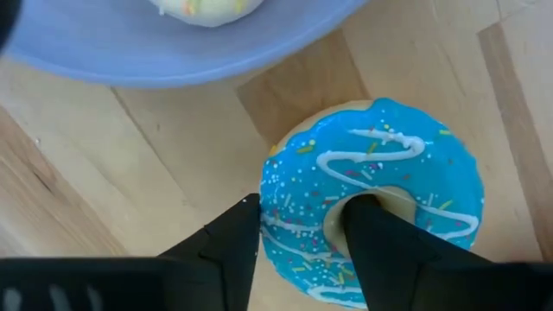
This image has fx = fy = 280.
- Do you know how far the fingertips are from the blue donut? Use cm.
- 3.8 cm.
